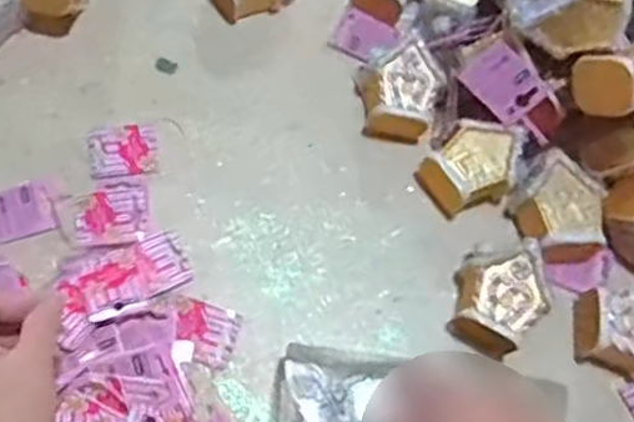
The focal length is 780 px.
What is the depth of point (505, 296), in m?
0.59
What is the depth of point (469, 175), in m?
0.64
